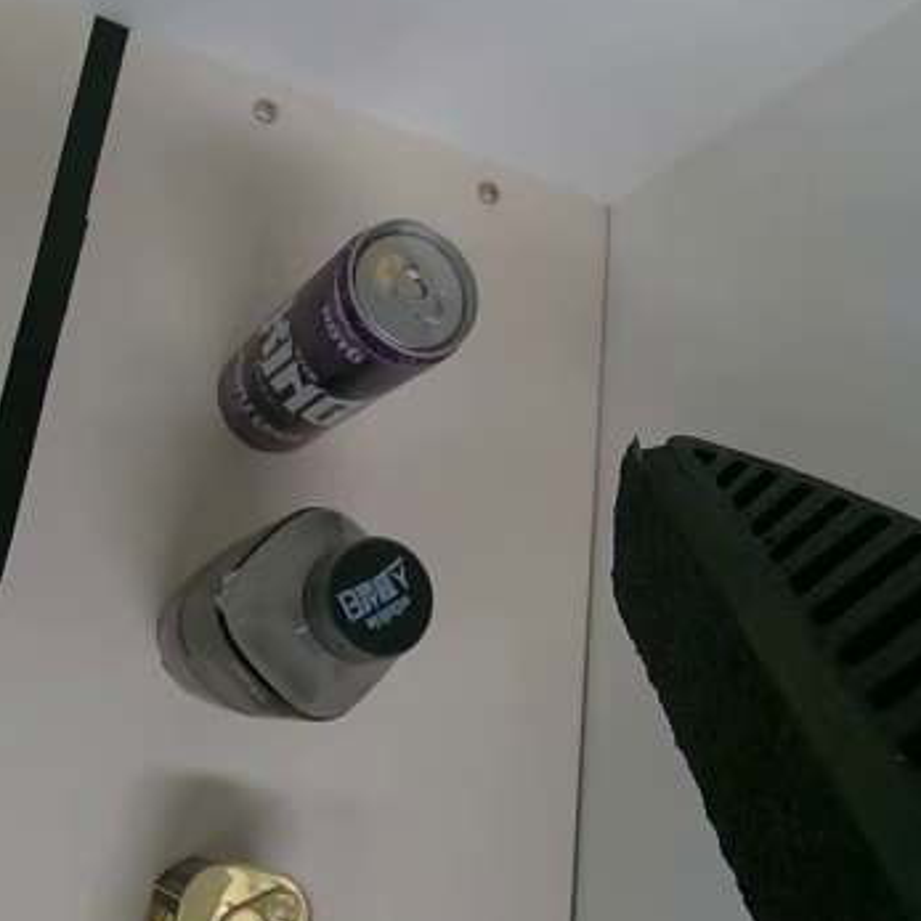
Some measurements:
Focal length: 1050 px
1. How far does the bottle at (290, 625) lie from the point of view of this shot?
It's about 35.0 centimeters away.
2. The can at (383, 311) width?
I'd estimate 5.2 centimeters.
